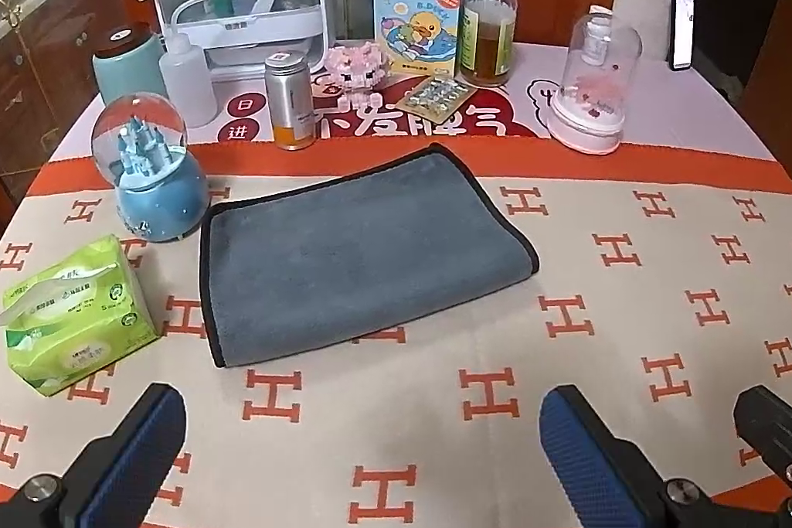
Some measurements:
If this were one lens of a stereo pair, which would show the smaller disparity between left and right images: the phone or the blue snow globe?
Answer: the phone
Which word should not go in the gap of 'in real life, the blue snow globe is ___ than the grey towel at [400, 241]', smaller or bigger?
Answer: bigger
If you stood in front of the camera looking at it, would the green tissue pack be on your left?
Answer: no
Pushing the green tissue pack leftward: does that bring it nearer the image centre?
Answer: no
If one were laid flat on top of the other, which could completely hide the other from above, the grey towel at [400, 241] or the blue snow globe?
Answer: the grey towel
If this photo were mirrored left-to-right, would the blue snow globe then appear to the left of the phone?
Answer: no
